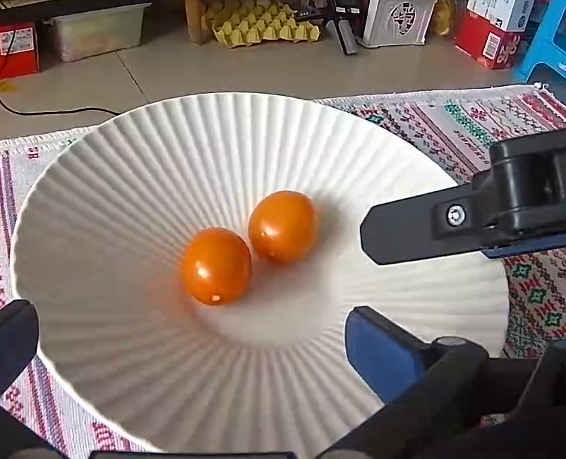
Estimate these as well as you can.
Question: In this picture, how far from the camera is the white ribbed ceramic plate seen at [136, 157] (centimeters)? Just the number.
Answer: 25.0

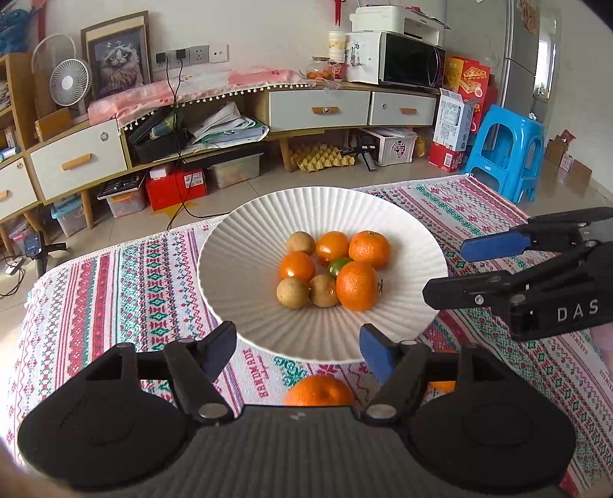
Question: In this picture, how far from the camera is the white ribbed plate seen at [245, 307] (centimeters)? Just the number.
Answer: 20.7

